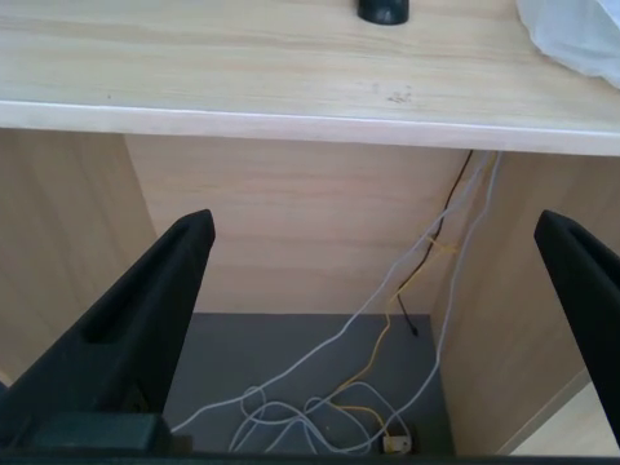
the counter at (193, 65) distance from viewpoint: 320 millimetres.
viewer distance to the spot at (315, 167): 898 millimetres.
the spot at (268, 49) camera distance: 345 millimetres.
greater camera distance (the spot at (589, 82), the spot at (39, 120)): The spot at (589, 82).
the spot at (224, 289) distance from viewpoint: 1202 millimetres.
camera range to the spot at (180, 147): 876 millimetres.
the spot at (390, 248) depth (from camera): 1067 millimetres.
